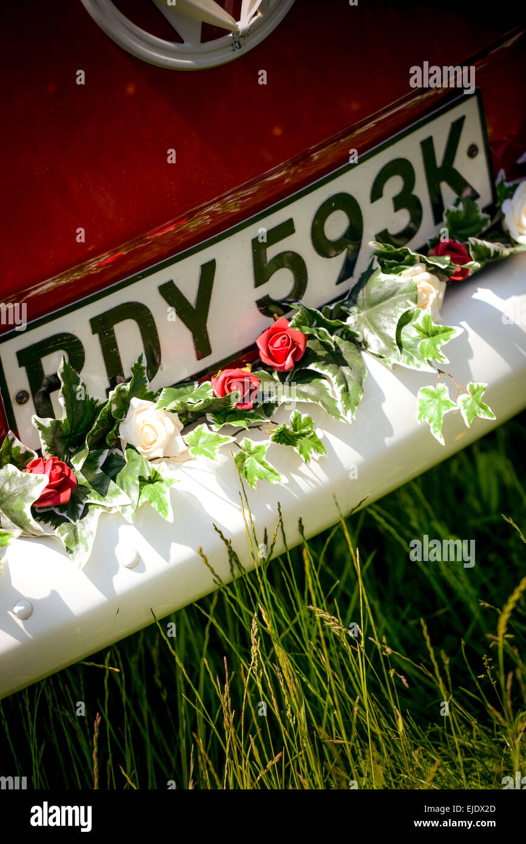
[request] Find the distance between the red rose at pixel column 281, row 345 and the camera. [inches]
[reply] Close to 29.9 inches.
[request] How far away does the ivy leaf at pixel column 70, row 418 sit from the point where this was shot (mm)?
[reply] Roughly 729 millimeters from the viewpoint.
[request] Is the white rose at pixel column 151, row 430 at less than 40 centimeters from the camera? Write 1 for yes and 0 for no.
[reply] 0
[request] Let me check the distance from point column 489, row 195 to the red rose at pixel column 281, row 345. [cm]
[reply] roughly 27.7 centimeters
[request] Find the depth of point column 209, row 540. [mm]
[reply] I'd say 716 millimeters.
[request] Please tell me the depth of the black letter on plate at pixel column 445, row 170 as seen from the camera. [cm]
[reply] Roughly 83.5 centimeters.
